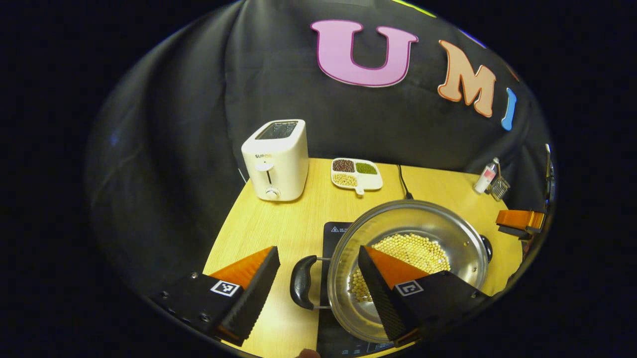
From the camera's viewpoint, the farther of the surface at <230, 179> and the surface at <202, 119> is the surface at <230, 179>.
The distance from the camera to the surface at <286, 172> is 0.327 meters.
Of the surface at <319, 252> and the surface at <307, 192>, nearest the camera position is the surface at <319, 252>.
